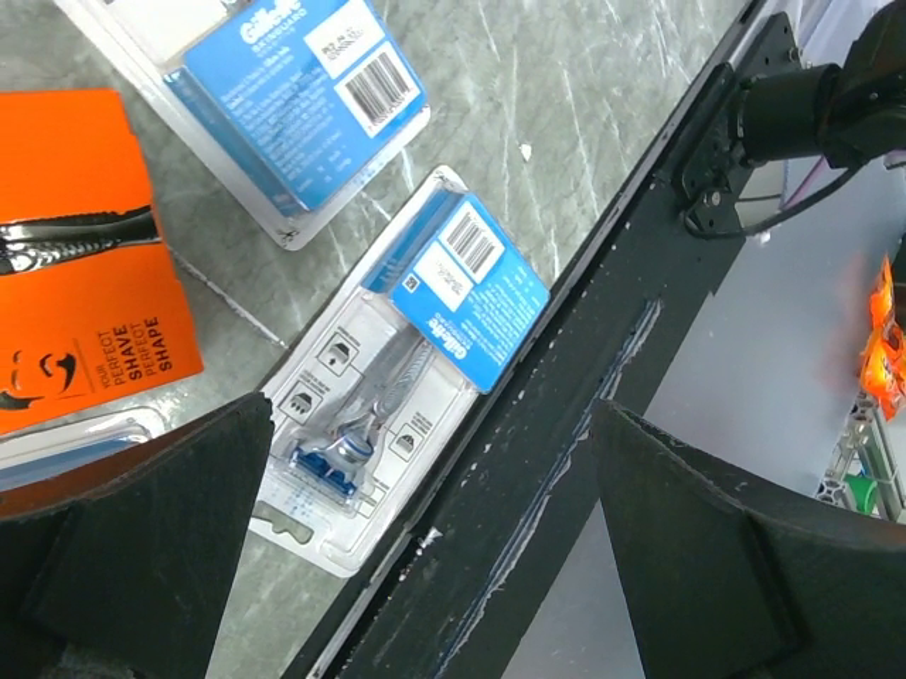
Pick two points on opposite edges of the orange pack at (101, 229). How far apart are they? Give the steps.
Actual size ≈ 10.2 cm
Endpoints: (101, 91), (101, 402)
Size in the image = 402 − 91 = 311 px
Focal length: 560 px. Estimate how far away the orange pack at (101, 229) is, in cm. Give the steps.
Distance = focal length × actual size / size in the image = 560 × 10.2 / 311 = 18.4 cm
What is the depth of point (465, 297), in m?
0.278
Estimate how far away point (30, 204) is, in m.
0.169
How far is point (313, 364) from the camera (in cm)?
25.7
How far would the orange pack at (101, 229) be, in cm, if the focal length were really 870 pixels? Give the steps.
Distance = focal length × actual size / size in the image = 870 × 10.2 / 311 = 28.5 cm
